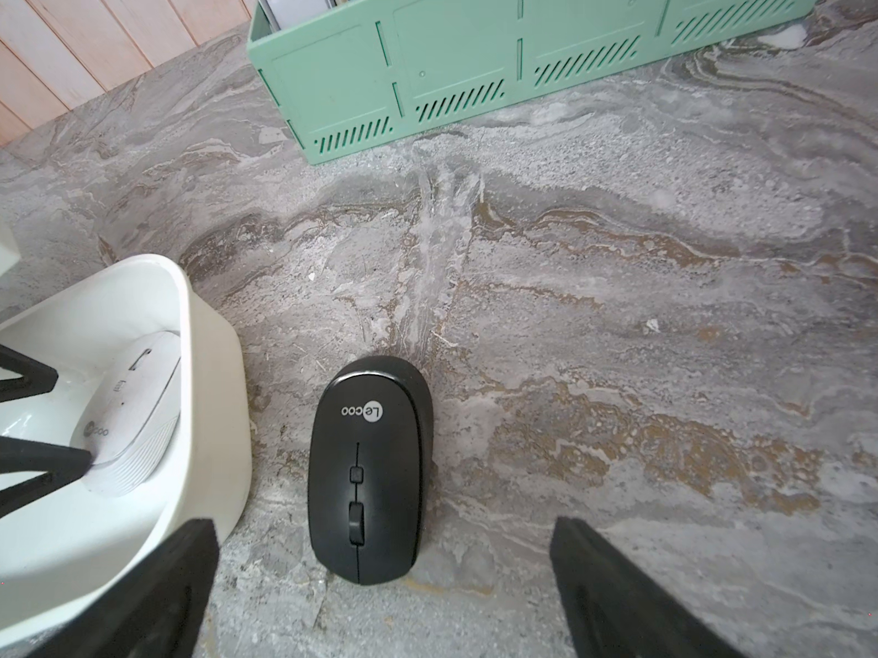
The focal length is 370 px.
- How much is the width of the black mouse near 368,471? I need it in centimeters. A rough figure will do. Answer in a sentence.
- The span of the black mouse near 368,471 from edge to edge is 6 centimeters.
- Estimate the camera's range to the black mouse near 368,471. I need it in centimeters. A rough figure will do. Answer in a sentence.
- The black mouse near 368,471 has a depth from the camera of 17 centimeters.
